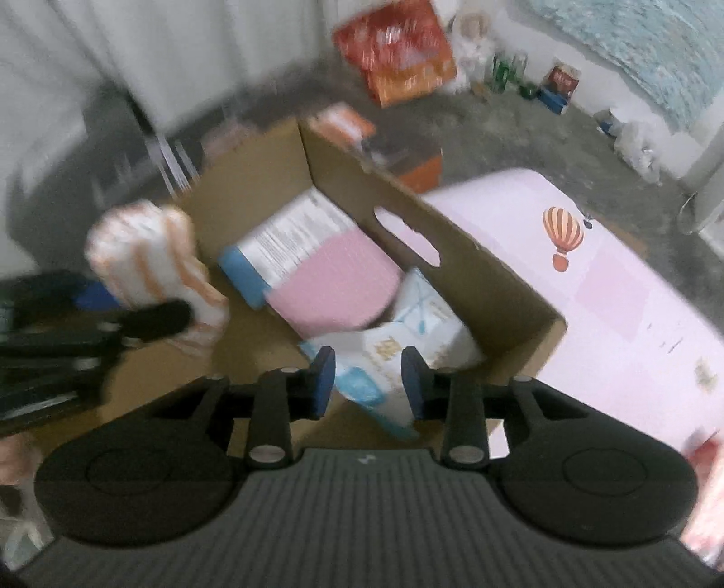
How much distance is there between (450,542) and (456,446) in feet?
0.08

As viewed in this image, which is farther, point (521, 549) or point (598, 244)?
point (598, 244)

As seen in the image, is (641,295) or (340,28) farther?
(340,28)

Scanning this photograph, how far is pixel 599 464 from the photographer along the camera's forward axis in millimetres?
48

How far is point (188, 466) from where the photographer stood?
5.1 centimetres

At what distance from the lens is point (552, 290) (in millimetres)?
327

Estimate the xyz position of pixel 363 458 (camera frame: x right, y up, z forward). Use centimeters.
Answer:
(-0.1, -3.2, 5.9)

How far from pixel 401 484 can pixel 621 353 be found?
365 mm

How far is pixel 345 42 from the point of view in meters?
1.00

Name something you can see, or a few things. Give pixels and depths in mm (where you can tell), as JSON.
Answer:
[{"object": "towel", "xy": [150, 267], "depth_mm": 158}, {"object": "blue-edged white packet", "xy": [290, 240]}, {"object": "box", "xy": [475, 276]}]

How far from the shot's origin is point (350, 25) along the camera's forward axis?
94.9 cm

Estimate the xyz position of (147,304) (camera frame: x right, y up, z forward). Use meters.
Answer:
(-0.125, -0.007, 0.163)

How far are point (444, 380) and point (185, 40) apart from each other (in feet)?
4.40

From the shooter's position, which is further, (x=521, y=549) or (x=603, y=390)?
(x=603, y=390)

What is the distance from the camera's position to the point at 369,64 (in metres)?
1.10

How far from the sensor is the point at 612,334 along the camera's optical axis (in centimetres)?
30.3

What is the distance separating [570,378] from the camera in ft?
0.94

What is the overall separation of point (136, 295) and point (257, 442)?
14.4 centimetres
